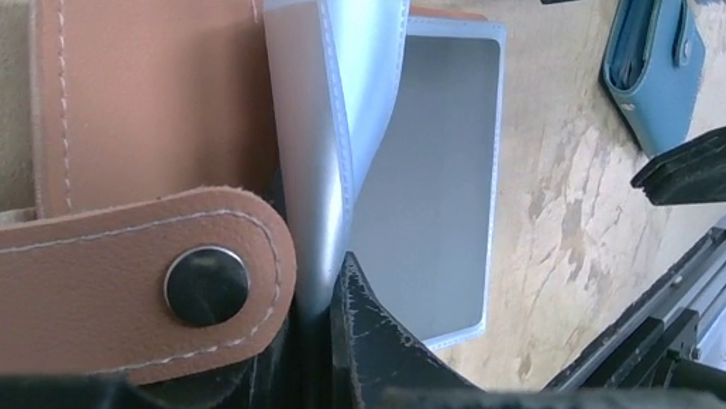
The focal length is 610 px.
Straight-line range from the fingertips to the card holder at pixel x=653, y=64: 23.8 centimeters.
